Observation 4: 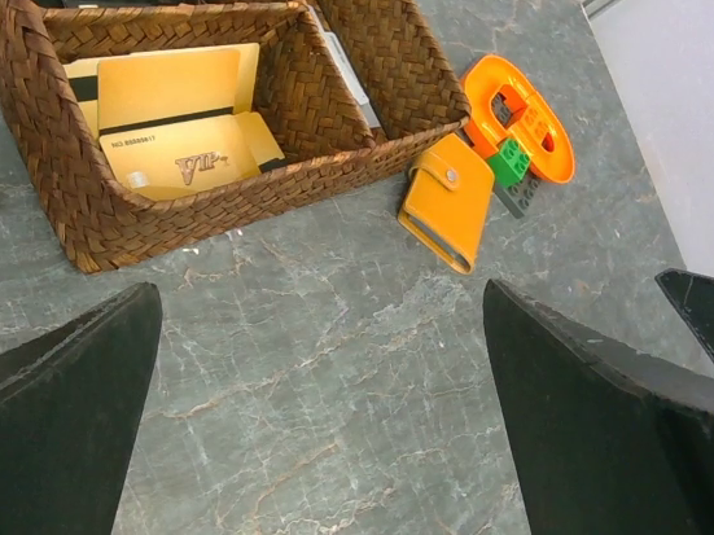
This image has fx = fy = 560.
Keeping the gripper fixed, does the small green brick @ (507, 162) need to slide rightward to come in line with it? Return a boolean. false
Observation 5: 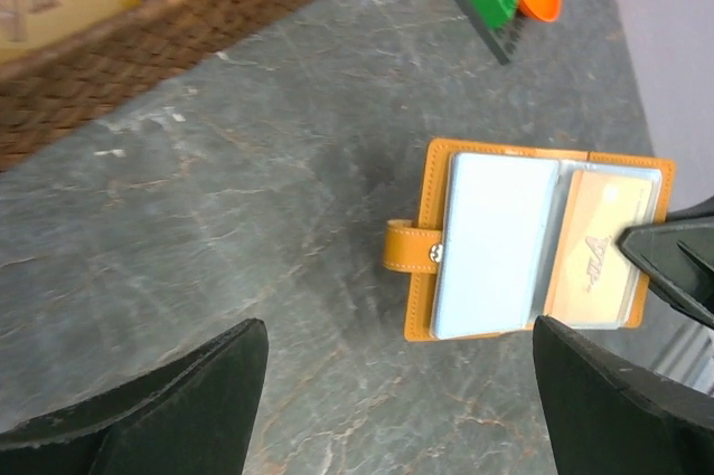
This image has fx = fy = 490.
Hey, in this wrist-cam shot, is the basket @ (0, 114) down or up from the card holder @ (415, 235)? up
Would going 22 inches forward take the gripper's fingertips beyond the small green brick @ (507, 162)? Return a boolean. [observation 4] true
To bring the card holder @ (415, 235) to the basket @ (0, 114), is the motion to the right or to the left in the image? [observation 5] left
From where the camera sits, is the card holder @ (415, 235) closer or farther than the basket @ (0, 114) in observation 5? farther
